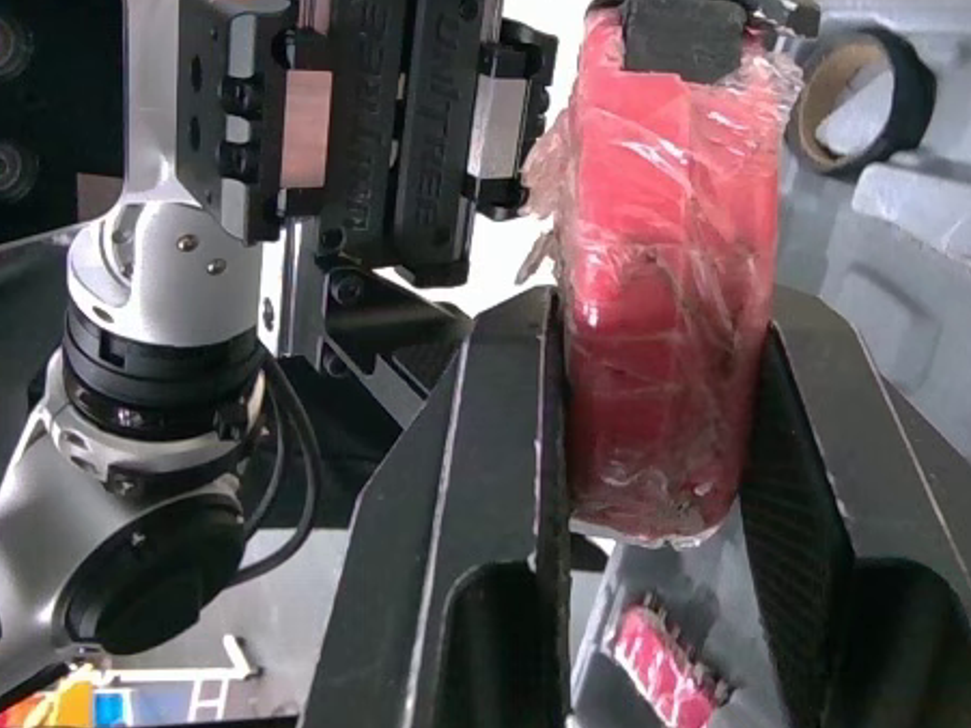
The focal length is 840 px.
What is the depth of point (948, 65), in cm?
20.6
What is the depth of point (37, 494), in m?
0.274
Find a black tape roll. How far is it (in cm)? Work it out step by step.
Position in the image: (834, 59)
Endpoints: (848, 175), (880, 28)
Size in pixels = sqrt((880 - 848)^2 + (175 - 28)^2) = 150 px
Real size ≈ 4.0 cm
Distance = focal length * real size / size in pixels = 840 * 4.0 / 150 = 22.4 cm
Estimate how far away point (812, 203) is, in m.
0.238
